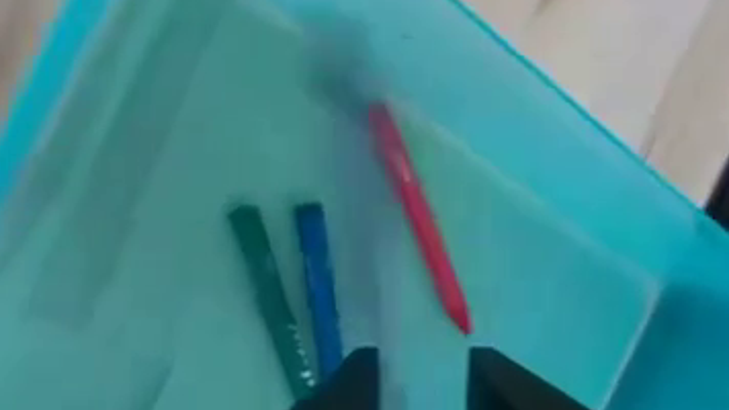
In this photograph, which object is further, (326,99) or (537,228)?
(537,228)

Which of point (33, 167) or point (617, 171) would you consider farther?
point (617, 171)

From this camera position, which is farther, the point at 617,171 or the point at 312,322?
the point at 617,171

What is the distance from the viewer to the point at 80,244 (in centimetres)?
18.0

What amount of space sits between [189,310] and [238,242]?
2.5 cm

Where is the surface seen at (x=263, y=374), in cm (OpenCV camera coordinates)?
(-3.2, 5.4, 20.8)

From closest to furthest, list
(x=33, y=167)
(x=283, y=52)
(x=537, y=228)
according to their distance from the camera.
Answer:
(x=33, y=167) → (x=283, y=52) → (x=537, y=228)

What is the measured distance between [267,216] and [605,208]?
139 millimetres

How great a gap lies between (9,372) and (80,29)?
3.64 inches

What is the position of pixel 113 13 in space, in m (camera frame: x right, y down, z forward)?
(-0.065, -0.049, 0.177)

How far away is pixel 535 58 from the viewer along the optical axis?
239 millimetres

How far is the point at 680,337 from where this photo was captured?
0.881ft

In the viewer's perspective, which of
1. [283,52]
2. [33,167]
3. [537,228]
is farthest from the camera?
[537,228]

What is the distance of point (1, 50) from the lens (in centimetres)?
16.7

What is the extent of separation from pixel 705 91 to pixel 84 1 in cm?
23.8

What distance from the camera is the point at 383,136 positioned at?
216 millimetres

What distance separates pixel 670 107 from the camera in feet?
0.89

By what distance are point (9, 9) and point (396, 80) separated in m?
0.11

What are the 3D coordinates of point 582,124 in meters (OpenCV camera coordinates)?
(0.082, -0.030, 0.253)

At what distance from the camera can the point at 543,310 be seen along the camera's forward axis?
25.8 cm

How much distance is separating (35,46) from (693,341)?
252mm

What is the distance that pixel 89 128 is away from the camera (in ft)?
0.58

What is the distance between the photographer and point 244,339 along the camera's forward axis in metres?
0.20
